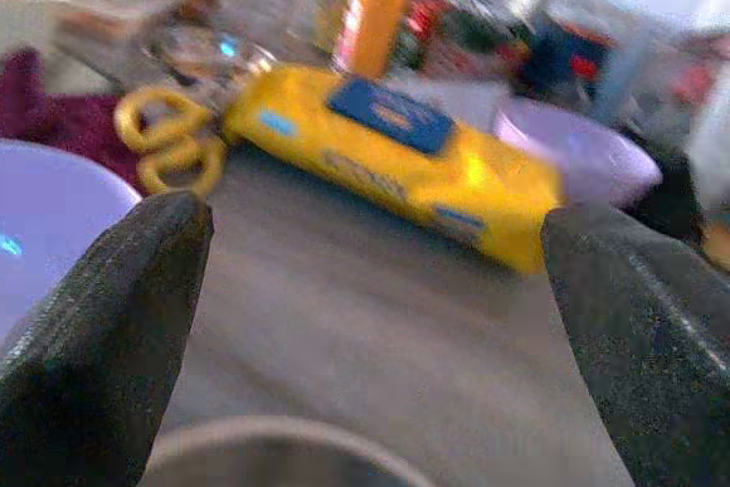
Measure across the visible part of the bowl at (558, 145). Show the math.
True size ≈ 13.3 cm
Endpoints: (501, 108), (640, 197)
Apparent size = √((640 − 501)² + (197 − 108)²) = 165 px
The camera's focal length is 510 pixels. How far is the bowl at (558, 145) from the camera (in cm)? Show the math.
Depth = focal length × true size / apparent size = 510 × 13.3 / 165 = 41.1 cm
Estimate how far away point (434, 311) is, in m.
0.292
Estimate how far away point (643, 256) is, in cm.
7.1
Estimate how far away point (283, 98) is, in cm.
34.9
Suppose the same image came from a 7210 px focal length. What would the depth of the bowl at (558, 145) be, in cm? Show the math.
Depth = focal length × true size / apparent size = 7210 × 13.3 / 165 = 581.2 cm
